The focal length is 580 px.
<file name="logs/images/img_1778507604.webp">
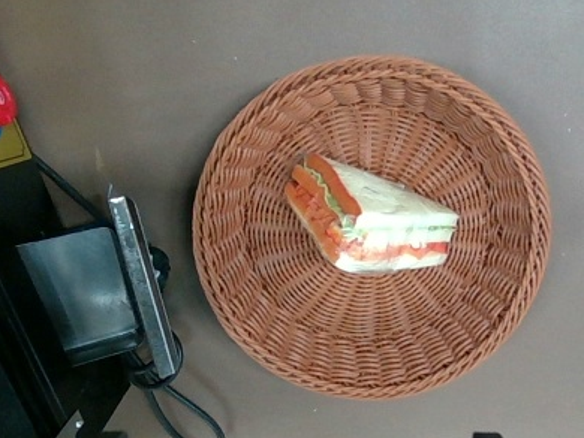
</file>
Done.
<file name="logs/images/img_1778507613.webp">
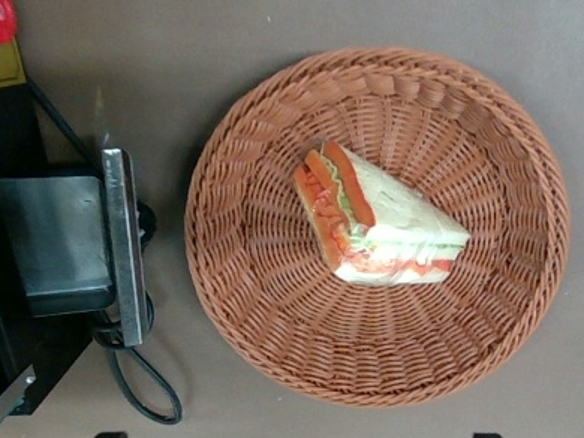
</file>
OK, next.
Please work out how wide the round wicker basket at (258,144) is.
29.0 cm.
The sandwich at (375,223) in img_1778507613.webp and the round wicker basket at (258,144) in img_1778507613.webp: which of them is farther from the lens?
The round wicker basket.
